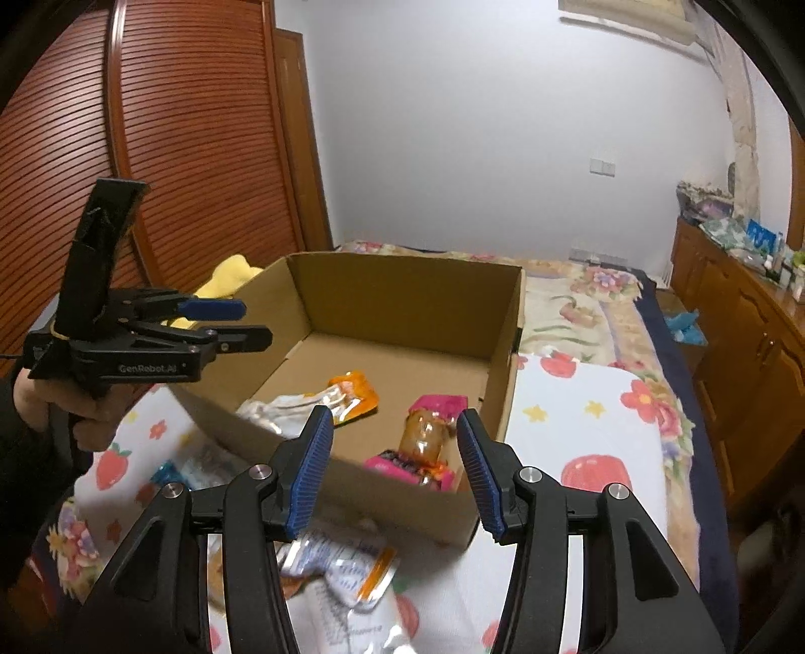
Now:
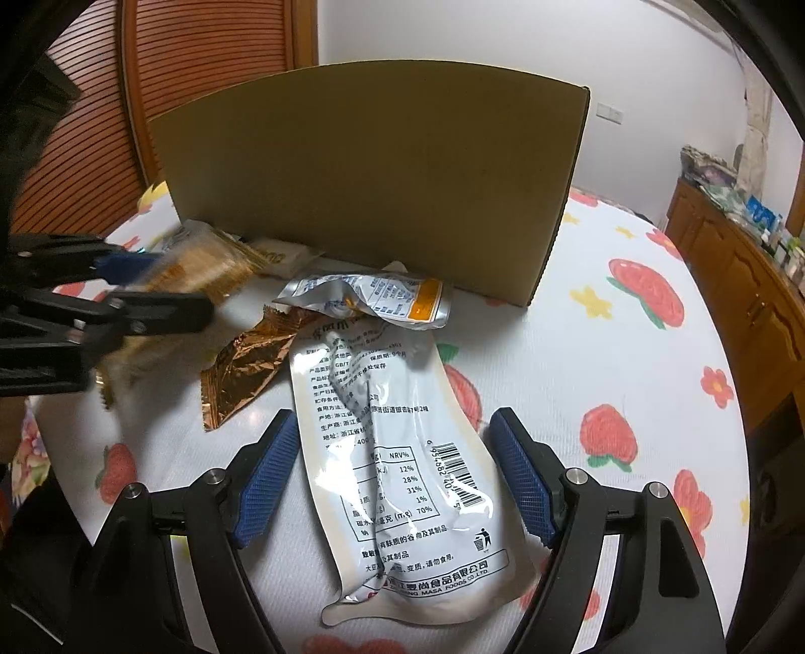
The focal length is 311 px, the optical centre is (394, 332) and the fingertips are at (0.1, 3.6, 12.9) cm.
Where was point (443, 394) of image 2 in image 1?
[392, 620]
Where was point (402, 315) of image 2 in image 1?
[355, 591]
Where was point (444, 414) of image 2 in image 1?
[391, 631]
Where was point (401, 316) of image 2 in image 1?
[354, 591]
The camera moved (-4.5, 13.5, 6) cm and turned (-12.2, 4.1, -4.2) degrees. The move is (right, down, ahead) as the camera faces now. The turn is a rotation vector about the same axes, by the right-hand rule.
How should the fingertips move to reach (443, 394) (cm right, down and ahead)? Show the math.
Same point in image 1: (392, 620)
Lens distortion: too large to triangulate
Depth by eye ≈ 11.8 cm
Right of the camera = (x - centre x) * depth / focal length = (443 - 394) * 11.8 / 311 = 1.9 cm
Down from the camera = (y - centre y) * depth / focal length = (394 - 332) * 11.8 / 311 = 2.4 cm
Offset = (right, down, depth) - fingertips = (1.9, 2.4, 11.8) - (0.1, 3.6, 12.9) = (1.8, -1.2, -1.1) cm
Between the fingers? maybe
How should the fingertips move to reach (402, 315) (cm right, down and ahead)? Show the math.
Same point in image 1: (355, 591)
Lens distortion: too large to triangulate
Depth by eye ≈ 12.2 cm
Right of the camera = (x - centre x) * depth / focal length = (402 - 394) * 12.2 / 311 = 0.3 cm
Down from the camera = (y - centre y) * depth / focal length = (315 - 332) * 12.2 / 311 = -0.7 cm
Offset = (right, down, depth) - fingertips = (0.3, -0.7, 12.2) - (0.1, 3.6, 12.9) = (0.2, -4.3, -0.7) cm
Between the fingers? no
